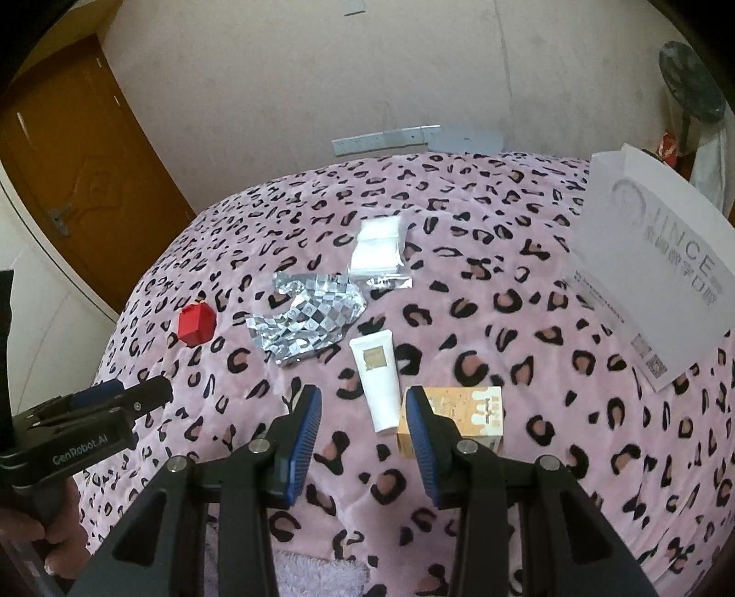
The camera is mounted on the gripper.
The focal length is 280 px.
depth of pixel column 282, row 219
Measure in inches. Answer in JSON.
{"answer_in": 21.3}
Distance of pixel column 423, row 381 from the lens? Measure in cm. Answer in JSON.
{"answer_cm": 26.2}
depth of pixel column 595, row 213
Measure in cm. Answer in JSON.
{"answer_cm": 19.3}
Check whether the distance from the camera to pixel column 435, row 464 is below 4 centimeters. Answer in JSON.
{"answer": false}
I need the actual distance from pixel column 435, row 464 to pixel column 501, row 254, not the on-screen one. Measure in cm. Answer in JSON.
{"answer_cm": 32.3}
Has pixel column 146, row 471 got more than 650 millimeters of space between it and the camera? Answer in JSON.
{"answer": false}
